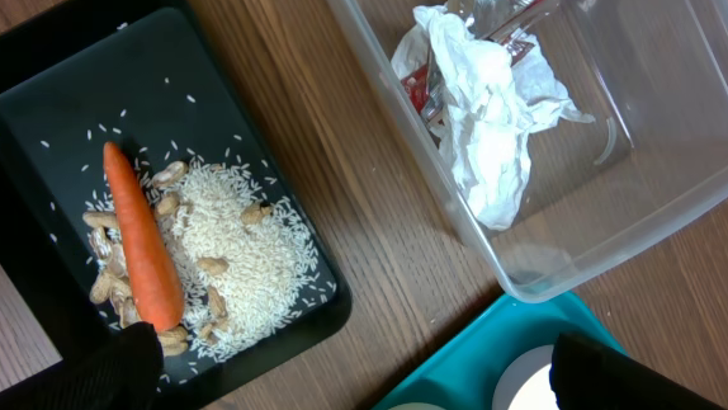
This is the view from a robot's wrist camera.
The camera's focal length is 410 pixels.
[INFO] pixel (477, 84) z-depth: 23.8 cm
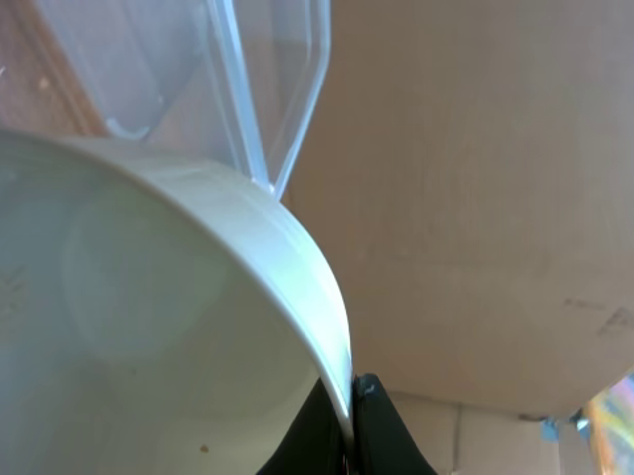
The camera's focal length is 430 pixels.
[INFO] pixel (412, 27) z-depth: 47.8 cm
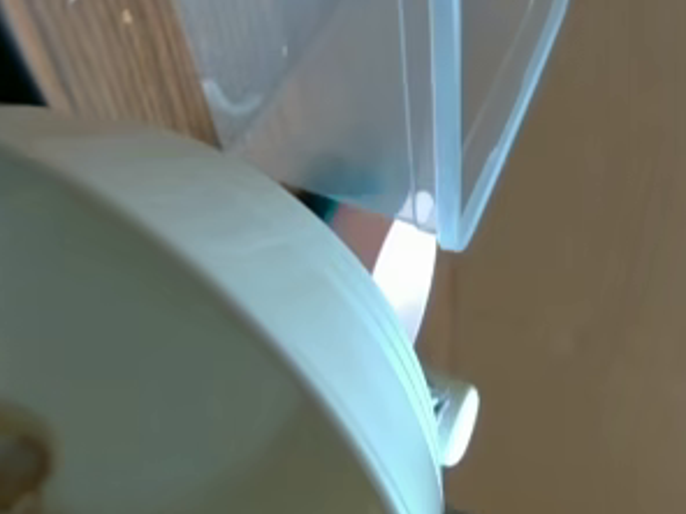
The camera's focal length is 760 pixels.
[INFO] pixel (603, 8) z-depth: 51.2 cm
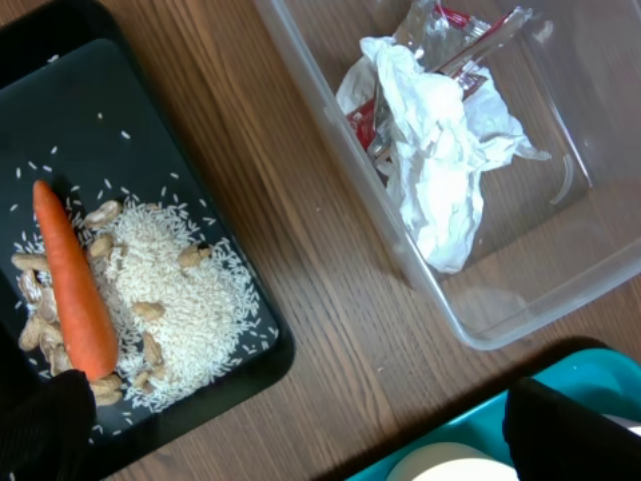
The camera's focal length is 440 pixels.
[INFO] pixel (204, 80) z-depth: 29.8 cm
